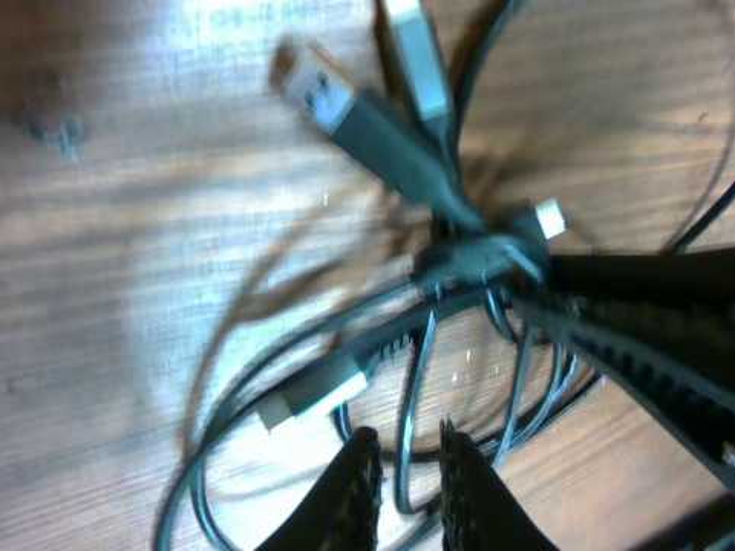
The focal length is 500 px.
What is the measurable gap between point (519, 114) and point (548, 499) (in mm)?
231

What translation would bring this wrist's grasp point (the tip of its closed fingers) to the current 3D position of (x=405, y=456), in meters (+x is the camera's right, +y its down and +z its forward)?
(0.006, 0.037, 0.099)

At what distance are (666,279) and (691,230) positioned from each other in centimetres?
12.2

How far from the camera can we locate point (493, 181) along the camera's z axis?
14.7cm

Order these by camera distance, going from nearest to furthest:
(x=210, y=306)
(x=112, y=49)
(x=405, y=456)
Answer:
(x=112, y=49) → (x=210, y=306) → (x=405, y=456)

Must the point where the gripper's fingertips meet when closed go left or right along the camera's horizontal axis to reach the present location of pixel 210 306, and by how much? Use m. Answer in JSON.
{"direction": "left", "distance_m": 0.048}

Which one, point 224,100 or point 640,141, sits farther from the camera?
point 640,141

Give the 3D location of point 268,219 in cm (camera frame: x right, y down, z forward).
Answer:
(-2.4, -1.4, 12.6)

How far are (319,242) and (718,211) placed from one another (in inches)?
7.06

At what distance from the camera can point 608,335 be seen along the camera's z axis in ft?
0.351

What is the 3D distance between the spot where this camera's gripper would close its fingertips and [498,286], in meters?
0.053

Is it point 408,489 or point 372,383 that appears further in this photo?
point 408,489

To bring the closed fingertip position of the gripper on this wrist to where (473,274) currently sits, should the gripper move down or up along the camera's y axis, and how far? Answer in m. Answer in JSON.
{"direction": "up", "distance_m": 0.034}

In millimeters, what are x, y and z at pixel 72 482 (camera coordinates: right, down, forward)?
(-80, 57, 143)

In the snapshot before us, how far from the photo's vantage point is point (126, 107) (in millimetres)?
103

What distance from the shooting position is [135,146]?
0.350ft

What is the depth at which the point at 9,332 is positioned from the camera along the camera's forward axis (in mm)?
116

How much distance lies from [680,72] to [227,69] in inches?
5.62

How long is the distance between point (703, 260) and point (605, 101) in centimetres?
6.9

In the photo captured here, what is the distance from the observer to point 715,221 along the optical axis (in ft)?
0.674

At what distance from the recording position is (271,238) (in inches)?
5.07

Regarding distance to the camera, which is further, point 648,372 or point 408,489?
point 408,489

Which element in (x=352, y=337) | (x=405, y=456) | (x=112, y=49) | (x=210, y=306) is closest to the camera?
(x=112, y=49)

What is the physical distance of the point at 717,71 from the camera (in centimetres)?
16.0

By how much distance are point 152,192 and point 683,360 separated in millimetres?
116

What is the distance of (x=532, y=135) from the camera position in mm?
144

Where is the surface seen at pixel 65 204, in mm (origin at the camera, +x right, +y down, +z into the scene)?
(-61, -15, 107)
